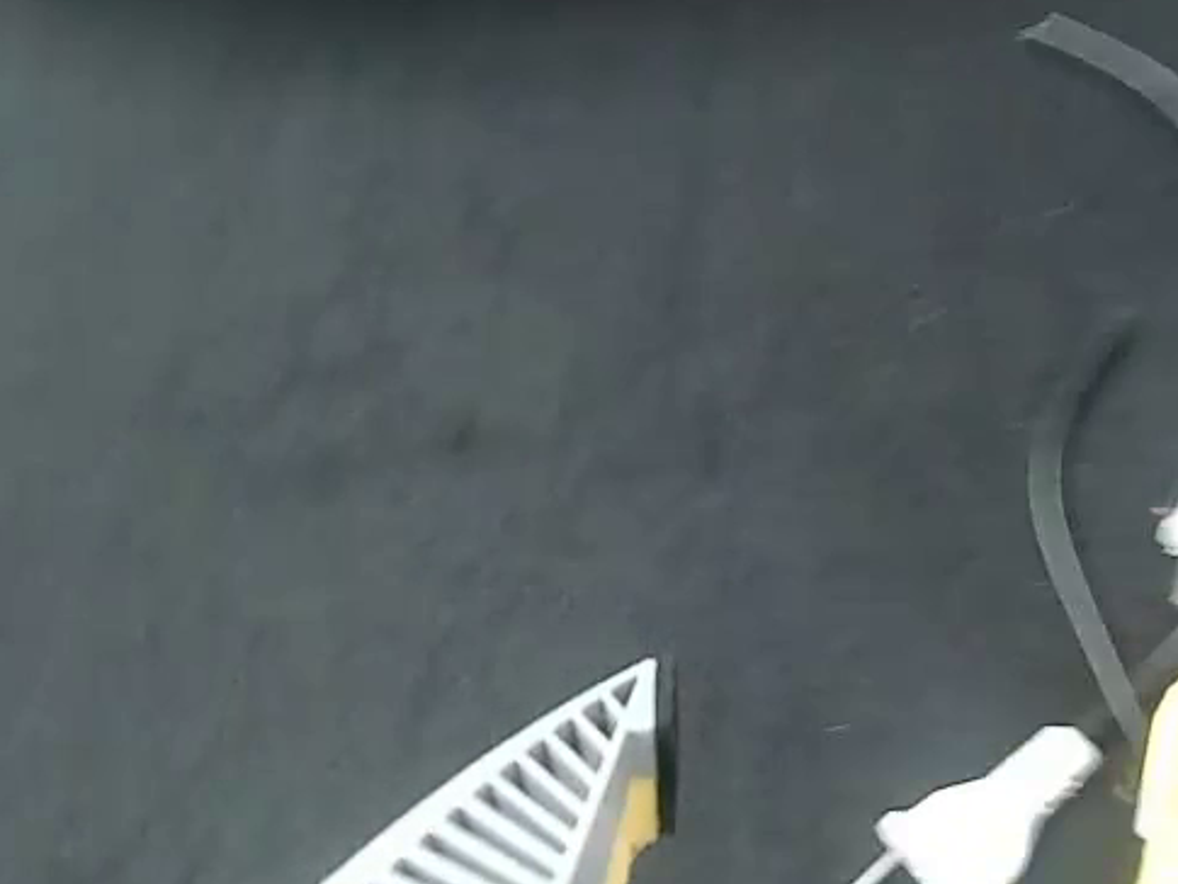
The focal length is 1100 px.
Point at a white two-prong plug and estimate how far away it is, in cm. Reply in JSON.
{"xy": [972, 843], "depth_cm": 19.7}
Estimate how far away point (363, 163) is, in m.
0.319
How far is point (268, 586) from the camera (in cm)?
26.6
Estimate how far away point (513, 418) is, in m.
0.271
